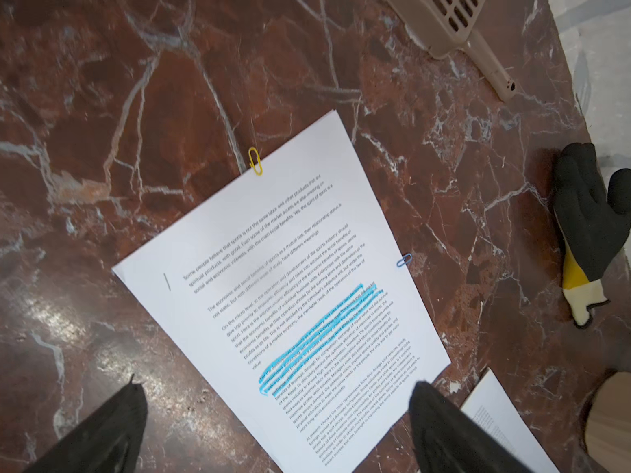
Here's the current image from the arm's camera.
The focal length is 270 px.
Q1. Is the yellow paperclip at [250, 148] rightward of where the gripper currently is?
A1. No.

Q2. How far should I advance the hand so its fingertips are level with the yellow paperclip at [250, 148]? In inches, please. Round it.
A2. Something like 6 in.

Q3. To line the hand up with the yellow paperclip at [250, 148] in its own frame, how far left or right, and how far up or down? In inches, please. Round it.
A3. Move the gripper 1 in to the left and 2 in up.

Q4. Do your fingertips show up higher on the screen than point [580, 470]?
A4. Yes.

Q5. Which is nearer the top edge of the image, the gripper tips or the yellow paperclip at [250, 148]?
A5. The yellow paperclip at [250, 148] is nearer the top of the image than the gripper tips.

